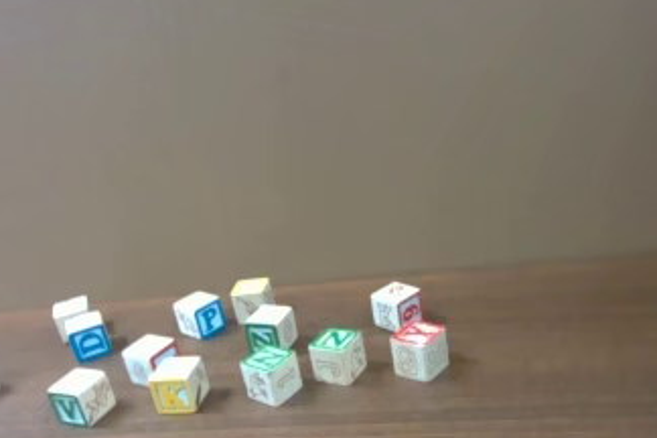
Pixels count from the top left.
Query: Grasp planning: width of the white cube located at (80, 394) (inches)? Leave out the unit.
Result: 1.6
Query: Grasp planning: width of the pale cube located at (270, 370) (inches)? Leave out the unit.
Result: 1.6
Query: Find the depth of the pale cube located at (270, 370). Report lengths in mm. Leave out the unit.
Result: 458
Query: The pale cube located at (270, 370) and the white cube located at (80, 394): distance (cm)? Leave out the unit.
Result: 13.8
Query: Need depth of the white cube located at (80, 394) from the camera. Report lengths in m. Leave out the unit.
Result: 0.465
